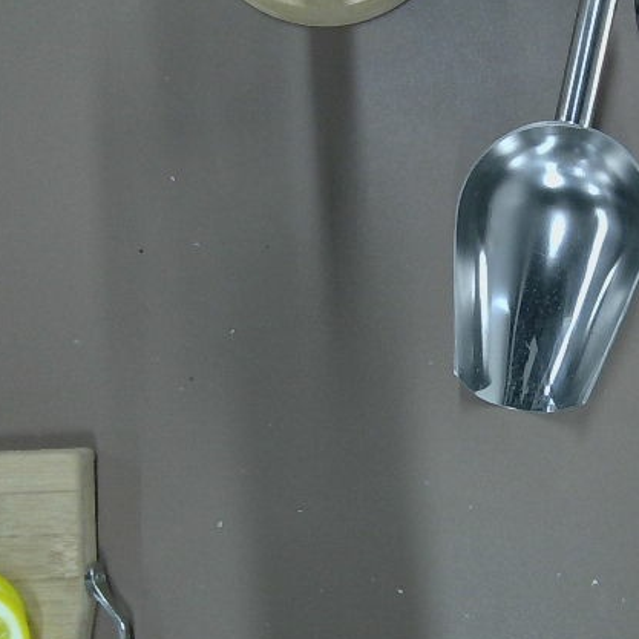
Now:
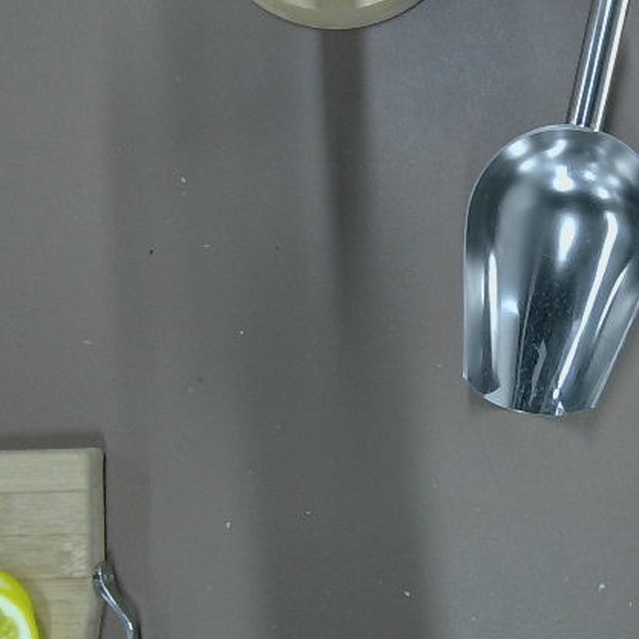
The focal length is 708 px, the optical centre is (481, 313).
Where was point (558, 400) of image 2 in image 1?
[550, 397]
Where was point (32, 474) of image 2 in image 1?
[23, 474]
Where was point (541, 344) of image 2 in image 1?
[532, 340]
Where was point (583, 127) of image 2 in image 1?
[572, 124]
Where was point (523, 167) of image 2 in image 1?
[512, 164]
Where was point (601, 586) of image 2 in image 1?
[594, 582]
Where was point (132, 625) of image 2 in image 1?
[124, 626]
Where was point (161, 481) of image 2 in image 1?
[153, 481]
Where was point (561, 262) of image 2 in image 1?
[552, 259]
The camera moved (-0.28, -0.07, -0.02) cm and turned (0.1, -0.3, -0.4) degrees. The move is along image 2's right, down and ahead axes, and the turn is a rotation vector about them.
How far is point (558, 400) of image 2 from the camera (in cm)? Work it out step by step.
Same point in image 1: (550, 397)
Lens distortion: small
With the camera's turn undone = (550, 397) rotated by (-0.1, 0.3, 0.4) degrees = (553, 399)
Parallax in x = 553 - 558 = -5 px, too small to triangulate
Depth by eye ≈ 35.7 cm
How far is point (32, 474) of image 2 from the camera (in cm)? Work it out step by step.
Same point in image 1: (23, 474)
Lens distortion: small
With the camera's turn undone = (23, 474) rotated by (-0.1, 0.3, 0.4) degrees = (27, 472)
Parallax in x = 27 - 32 = -5 px, too small to triangulate
Depth by eye ≈ 37.5 cm
